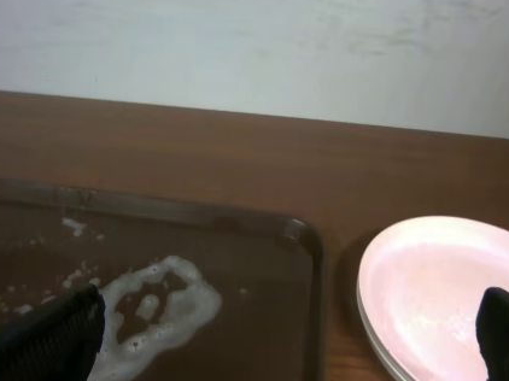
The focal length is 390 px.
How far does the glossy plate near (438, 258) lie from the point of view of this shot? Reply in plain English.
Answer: About 13.9 inches from the camera.
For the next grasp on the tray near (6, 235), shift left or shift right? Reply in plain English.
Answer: left
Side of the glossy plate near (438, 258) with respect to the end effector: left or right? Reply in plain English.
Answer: Right, no doubt.
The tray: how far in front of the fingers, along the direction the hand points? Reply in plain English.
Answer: Estimated 8.5 inches.
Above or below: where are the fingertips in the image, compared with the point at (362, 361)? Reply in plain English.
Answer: The fingertips appear above the point at (362, 361) in the image.
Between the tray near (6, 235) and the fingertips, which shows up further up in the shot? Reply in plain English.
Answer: The tray near (6, 235) is further up in the shot.
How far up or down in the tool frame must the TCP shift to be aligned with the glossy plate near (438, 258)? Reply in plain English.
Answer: Go 6.1 inches down.
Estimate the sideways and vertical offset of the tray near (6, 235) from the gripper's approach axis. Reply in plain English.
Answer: Move 10.0 inches left and 5.2 inches down.
